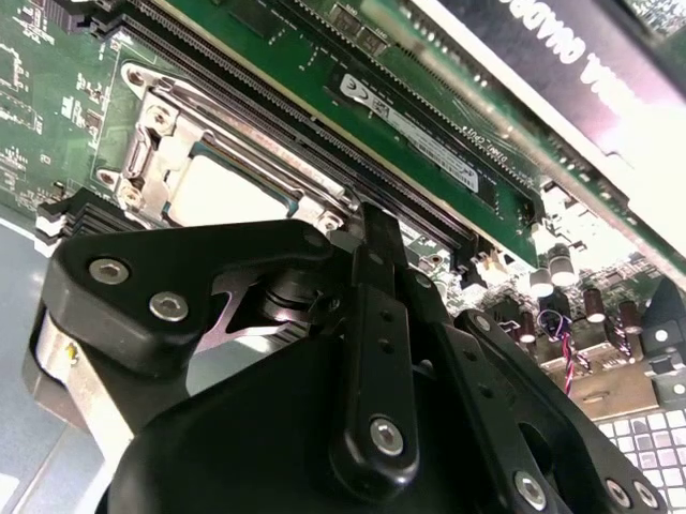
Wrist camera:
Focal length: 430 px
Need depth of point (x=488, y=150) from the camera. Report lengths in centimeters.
13.1 cm
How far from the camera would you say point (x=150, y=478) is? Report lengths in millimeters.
50 mm
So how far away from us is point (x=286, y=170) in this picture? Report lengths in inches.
6.0 in
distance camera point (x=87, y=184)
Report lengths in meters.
0.183 m
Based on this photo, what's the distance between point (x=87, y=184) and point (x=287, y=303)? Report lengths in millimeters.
128 mm
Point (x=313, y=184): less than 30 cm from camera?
yes
